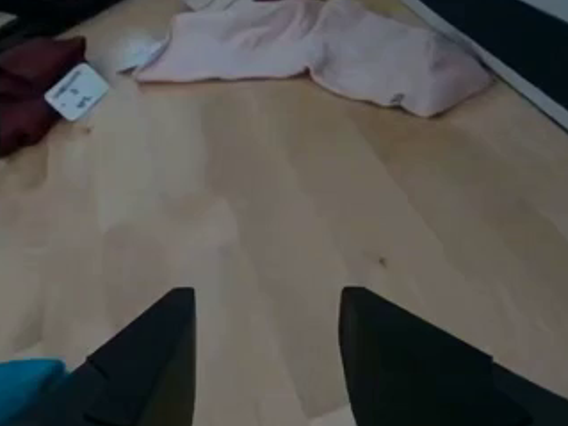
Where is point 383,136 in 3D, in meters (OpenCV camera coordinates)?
(0.056, -0.044, 0.340)

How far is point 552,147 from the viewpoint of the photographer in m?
0.296

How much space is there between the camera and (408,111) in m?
0.347

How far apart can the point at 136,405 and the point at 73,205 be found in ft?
1.191

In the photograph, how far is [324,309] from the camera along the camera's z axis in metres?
0.273

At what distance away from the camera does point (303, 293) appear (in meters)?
0.283

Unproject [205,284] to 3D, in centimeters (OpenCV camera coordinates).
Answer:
(-4.3, 3.8, 30.7)

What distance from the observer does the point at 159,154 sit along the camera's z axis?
40.4 centimetres

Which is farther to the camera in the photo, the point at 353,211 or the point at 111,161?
the point at 111,161

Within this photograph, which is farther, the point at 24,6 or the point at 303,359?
the point at 24,6

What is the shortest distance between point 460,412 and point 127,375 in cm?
3.8

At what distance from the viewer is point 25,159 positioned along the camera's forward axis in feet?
1.531

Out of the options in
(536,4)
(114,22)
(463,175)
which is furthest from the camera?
(114,22)

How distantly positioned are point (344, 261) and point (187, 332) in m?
0.207

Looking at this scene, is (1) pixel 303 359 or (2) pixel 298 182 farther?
(2) pixel 298 182

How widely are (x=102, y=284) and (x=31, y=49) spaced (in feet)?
0.949

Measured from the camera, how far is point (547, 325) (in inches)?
9.31

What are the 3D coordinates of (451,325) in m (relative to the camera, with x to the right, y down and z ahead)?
(0.068, 0.046, 0.248)

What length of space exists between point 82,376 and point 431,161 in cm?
27.2

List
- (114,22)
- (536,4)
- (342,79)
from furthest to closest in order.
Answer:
1. (114,22)
2. (342,79)
3. (536,4)

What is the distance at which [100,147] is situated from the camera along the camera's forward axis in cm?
43.9

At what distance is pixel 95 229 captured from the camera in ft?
1.218

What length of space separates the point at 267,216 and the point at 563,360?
0.524ft
